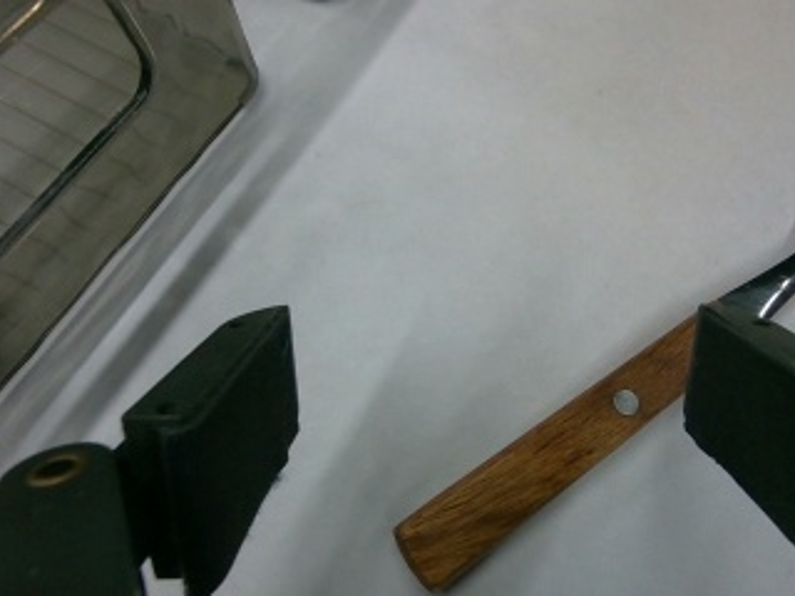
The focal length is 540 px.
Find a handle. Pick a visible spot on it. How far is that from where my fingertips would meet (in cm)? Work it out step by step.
Where the fingertips would meet: at (495, 334), depth ≈ 11.4 cm
Handle: at (470, 517), depth ≈ 11.9 cm
Forward = object depth - fingertip depth = 11.9 - 11.4 = 0.5 cm
Right of the fingertips ≈ -0.5 cm
Down from the fingertips ≈ 4.1 cm
Distance = √(forward² + right² + down²) = √(0.5² + (-0.5)² + 4.1²) = 4.2 cm
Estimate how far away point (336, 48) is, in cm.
17.7
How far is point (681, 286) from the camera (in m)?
0.151
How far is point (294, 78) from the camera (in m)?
0.172
